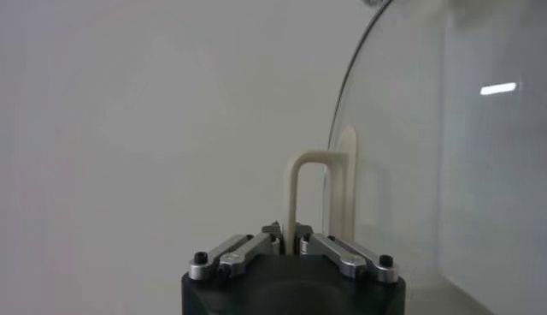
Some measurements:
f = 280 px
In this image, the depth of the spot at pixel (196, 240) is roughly 59 cm.
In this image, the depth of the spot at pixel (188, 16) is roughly 58 cm.
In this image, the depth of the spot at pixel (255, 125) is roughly 58 cm.
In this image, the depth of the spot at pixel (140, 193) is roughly 59 cm.
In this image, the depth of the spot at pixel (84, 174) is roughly 60 cm.
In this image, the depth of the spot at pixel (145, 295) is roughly 60 cm.
